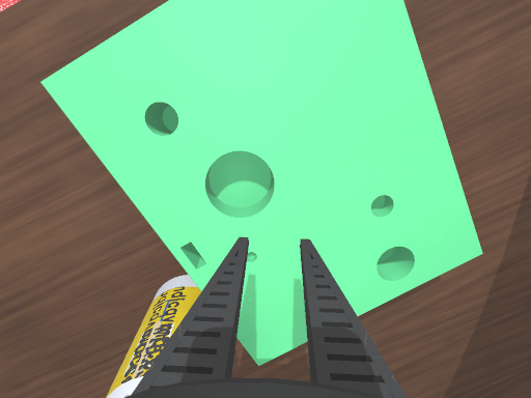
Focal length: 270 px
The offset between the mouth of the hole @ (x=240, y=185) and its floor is 1.8 cm.
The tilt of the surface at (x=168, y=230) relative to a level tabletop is 0°.
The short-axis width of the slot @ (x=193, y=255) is 0.7 cm.
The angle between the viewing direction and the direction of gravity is 18°.
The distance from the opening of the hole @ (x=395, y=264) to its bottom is 2.3 cm.
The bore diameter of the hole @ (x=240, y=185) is 3.8 cm.
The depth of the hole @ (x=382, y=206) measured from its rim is 1.0 cm.
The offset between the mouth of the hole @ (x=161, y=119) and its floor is 3.1 cm.
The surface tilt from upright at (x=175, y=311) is 0°.
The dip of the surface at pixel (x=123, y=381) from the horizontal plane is 90°.
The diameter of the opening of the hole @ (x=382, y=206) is 1.4 cm.
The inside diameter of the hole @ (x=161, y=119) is 1.6 cm.
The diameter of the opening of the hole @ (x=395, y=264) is 2.5 cm.
